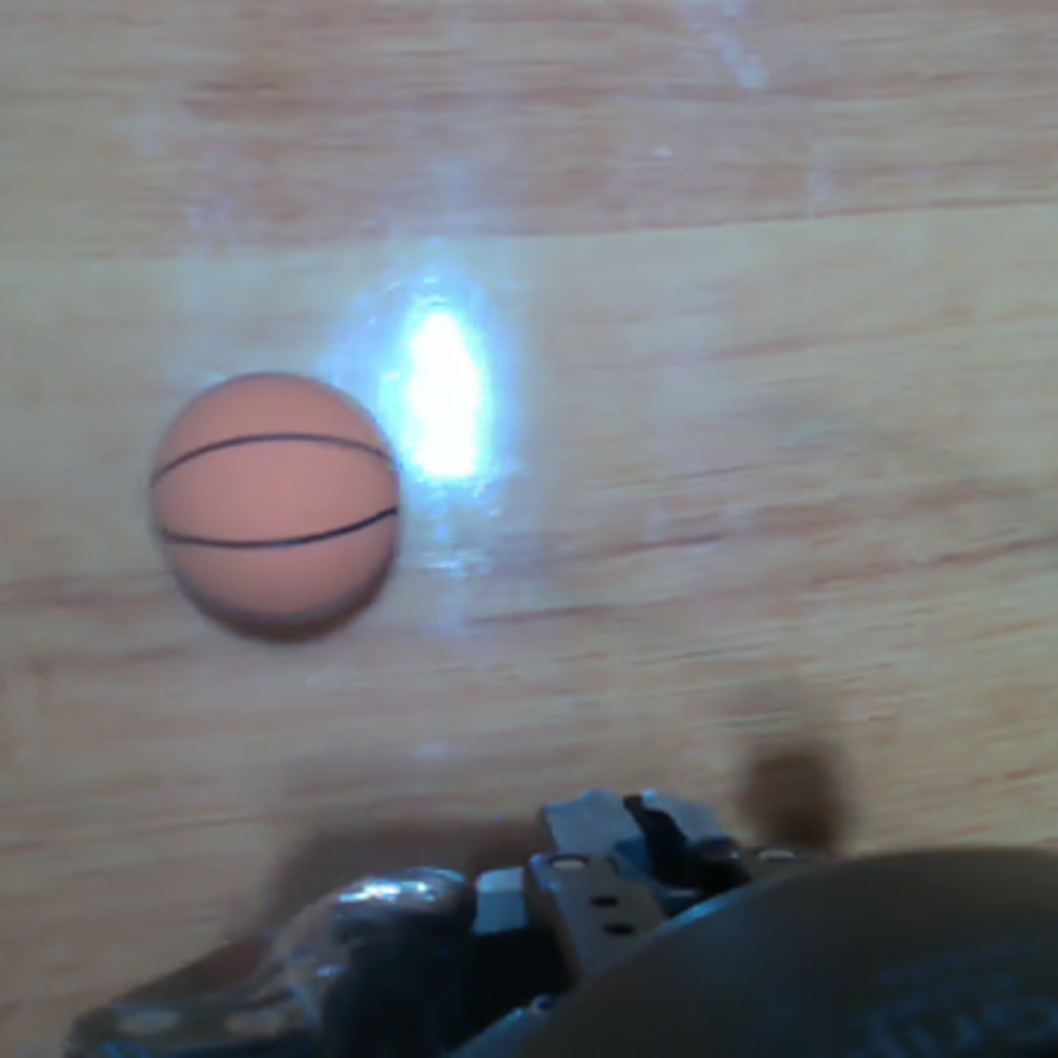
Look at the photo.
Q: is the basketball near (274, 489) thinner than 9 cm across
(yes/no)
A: yes
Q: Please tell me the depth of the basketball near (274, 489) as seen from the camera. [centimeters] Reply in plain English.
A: It's about 28.9 cm away.
